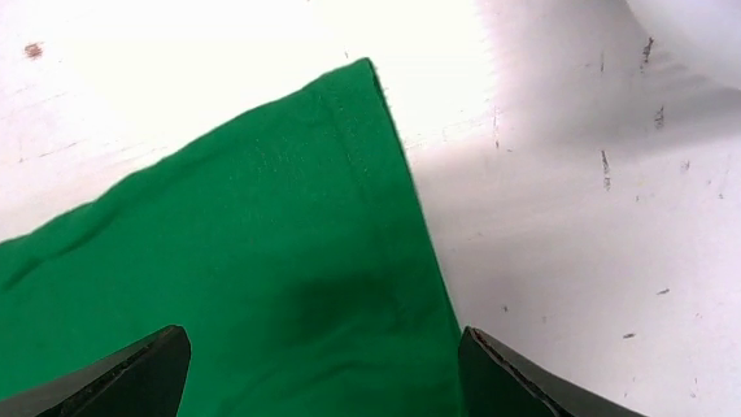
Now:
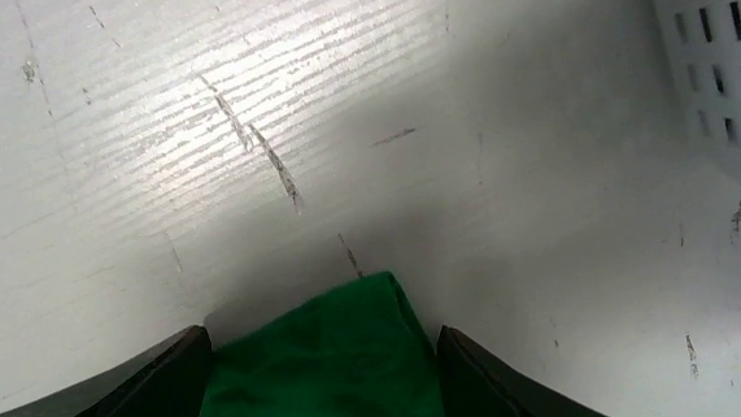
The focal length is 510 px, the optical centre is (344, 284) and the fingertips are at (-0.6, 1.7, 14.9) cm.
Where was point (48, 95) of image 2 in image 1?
out of view
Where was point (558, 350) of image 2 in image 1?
[498, 151]
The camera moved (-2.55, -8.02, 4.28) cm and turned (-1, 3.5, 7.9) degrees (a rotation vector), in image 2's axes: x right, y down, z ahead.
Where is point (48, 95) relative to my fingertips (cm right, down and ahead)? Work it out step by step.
Same point in image 1: out of view, so can't triangulate
Depth by eye ≈ 13.0 cm
Right of the camera = (x - centre x) * depth / focal length = (48 - 344) * 13.0 / 510 = -7.5 cm
Down from the camera = (y - centre y) * depth / focal length = (95 - 284) * 13.0 / 510 = -4.8 cm
Offset = (right, down, depth) - fingertips = (-7.5, -4.8, 13.0) - (-0.6, 1.7, 14.9) = (-6.9, -6.5, -1.9) cm
Would closing now pinch that exact spot? no
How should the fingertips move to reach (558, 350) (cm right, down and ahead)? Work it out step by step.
Same point in image 1: (498, 151)
Lens distortion: small
Without the rotation = (498, 151) rotated by (1, -3.5, -7.9) degrees = (445, 126)
Disparity in y = 126 - 350 = -224 px
Pixels from centre = 126 - 284 = -158 px
Depth = (focal length * move down - pixels from centre * move ahead) / disparity = (510 * (-8.02) - (-158) * 4.28) / (-224) = (-4090.2 - (-676.24)) / (-224) = -3413.96 / (-224) = 15.2 cm
Right of the camera = (x - centre x) * depth / focal length = (558 - 344) * 15.2 / 510 = 6.4 cm
Down from the camera = (y - centre y) * depth / focal length = (350 - 284) * 15.2 / 510 = 2.0 cm
Offset = (right, down, depth) - fingertips = (6.4, 2.0, 15.2) - (-0.6, 1.7, 14.9) = (7.0, 0.3, 0.3) cm
Would closing now pinch that exact spot? no
